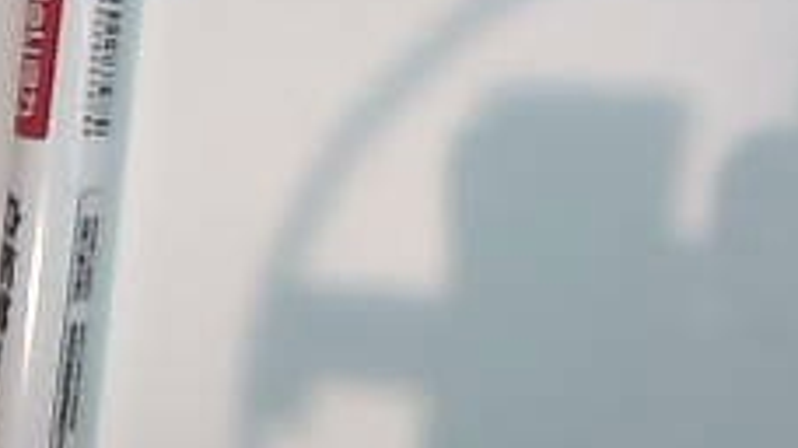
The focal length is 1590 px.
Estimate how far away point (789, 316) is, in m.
0.225
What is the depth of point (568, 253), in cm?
23.4
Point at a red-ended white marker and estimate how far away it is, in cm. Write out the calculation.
Position in the image: (71, 96)
Opposite edges: (12, 184), (113, 195)
Size in pixels = √((113 - 12)² + (195 - 184)²) = 102 px
Actual size ≈ 1.6 cm
Distance from the camera = focal length · actual size / size in pixels = 1590 · 1.6 / 102 = 24.9 cm
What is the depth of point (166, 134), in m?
0.252
